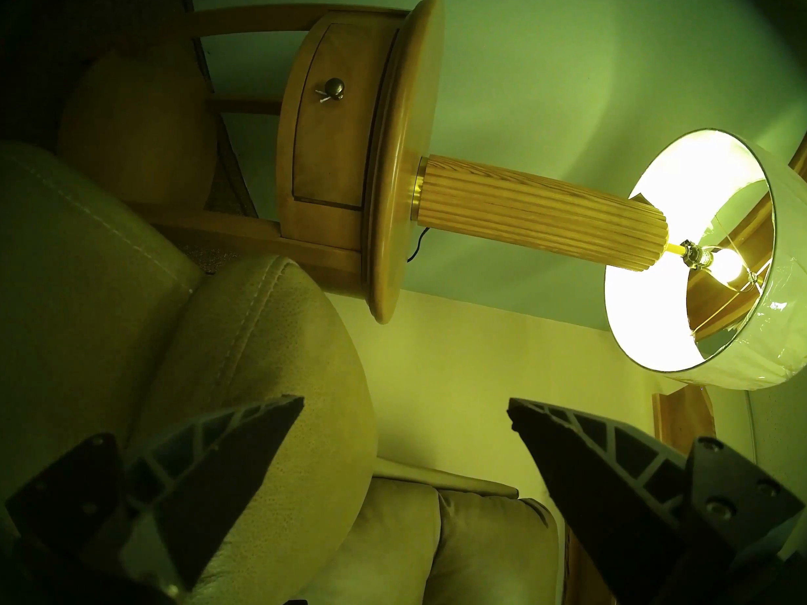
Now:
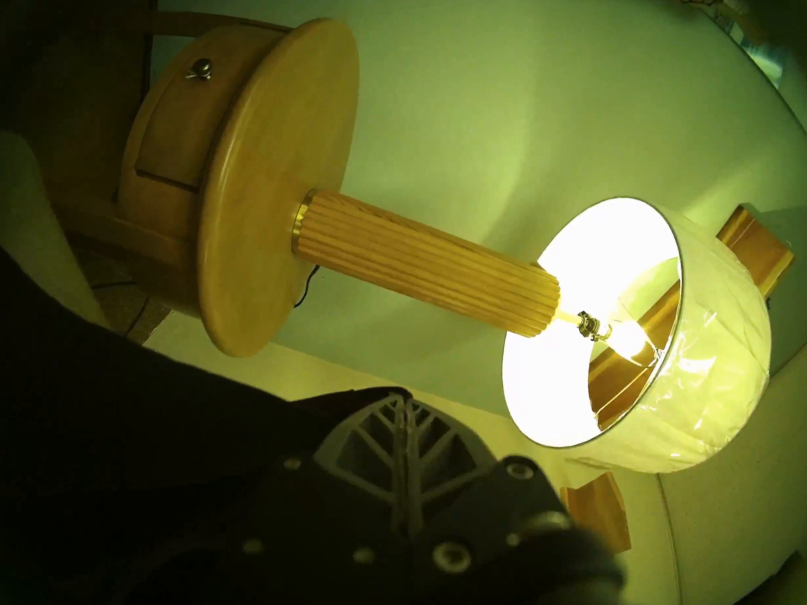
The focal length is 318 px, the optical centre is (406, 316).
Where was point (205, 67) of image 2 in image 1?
[338, 88]
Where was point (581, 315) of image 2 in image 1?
[684, 244]
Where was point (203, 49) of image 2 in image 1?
[315, 61]
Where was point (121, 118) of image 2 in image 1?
[200, 112]
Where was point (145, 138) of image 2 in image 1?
[296, 166]
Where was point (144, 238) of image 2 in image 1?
[314, 252]
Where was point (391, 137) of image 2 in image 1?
[472, 73]
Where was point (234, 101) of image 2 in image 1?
[381, 124]
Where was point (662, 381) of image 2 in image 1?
[756, 320]
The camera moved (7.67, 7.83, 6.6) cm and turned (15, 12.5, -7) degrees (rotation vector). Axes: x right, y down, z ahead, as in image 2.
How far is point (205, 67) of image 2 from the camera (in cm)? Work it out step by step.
Same point in image 1: (338, 88)
Lens distortion: too large to triangulate
Depth: about 23.7 cm
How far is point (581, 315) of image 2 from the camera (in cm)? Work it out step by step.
Same point in image 1: (684, 244)
Lens distortion: too large to triangulate
Depth: about 56.5 cm
